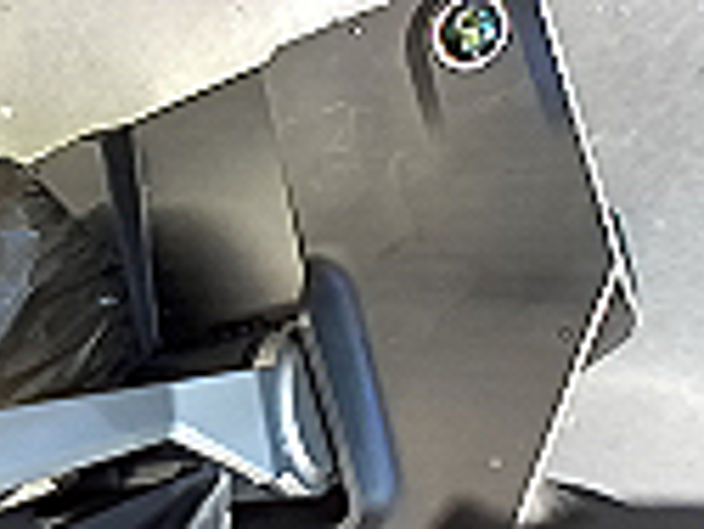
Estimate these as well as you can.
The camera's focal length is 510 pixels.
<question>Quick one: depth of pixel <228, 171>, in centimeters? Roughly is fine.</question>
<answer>roughly 51 centimetres</answer>
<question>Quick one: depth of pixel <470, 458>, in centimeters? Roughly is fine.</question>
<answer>roughly 39 centimetres</answer>
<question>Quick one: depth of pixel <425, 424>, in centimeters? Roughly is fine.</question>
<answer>roughly 40 centimetres</answer>
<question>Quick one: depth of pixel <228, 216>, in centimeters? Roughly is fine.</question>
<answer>roughly 51 centimetres</answer>
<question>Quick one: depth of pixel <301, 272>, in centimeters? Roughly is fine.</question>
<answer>roughly 47 centimetres</answer>
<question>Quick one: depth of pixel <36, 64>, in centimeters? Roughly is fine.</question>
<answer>roughly 82 centimetres</answer>
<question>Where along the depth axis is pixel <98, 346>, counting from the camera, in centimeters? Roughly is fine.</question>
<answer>roughly 40 centimetres</answer>
